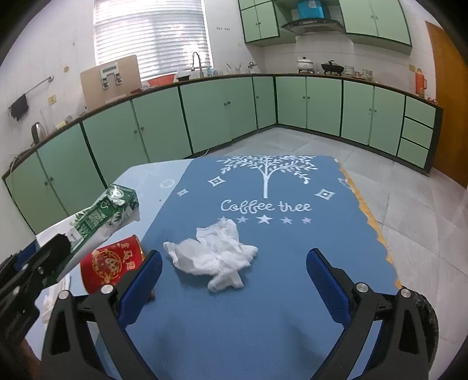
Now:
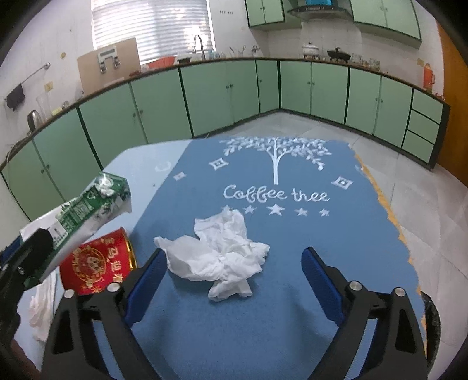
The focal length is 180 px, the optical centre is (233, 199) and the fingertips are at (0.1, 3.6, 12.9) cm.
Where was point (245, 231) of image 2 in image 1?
[237, 236]
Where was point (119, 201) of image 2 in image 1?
[129, 210]
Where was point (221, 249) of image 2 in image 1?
[218, 249]
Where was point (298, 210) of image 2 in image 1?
[284, 219]
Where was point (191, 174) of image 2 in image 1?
[192, 191]
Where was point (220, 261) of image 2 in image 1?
[217, 258]
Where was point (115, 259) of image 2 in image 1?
[130, 260]
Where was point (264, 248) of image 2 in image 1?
[253, 249]
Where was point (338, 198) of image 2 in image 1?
[320, 208]
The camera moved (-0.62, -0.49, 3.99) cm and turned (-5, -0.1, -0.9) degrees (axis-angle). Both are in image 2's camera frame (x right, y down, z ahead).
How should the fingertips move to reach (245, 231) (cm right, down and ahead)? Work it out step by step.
In image 1: (237, 236)
Lens distortion: too large to triangulate
Estimated depth ~ 15.5 cm
Right of the camera = (x - centre x) * depth / focal length = (245 - 233) * 15.5 / 180 = 1.0 cm
Down from the camera = (y - centre y) * depth / focal length = (231 - 199) * 15.5 / 180 = 2.8 cm
From the fingertips = (right, down, depth) - fingertips = (1.0, 2.8, 15.5) - (0.1, 3.6, 12.9) = (0.9, -0.8, 2.6) cm
Would closing now pinch that exact spot? no
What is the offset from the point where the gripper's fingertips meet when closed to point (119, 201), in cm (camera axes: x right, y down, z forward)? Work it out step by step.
In image 1: (129, 210)
Lens distortion: too large to triangulate
Estimated depth ~ 13.9 cm
Right of the camera ~ -10.3 cm
Down from the camera ~ 0.2 cm
From the fingertips = (right, down, depth) - fingertips = (-10.3, 0.2, 13.9) - (0.1, 3.6, 12.9) = (-10.4, -3.4, 1.0) cm
Would closing now pinch that exact spot? no
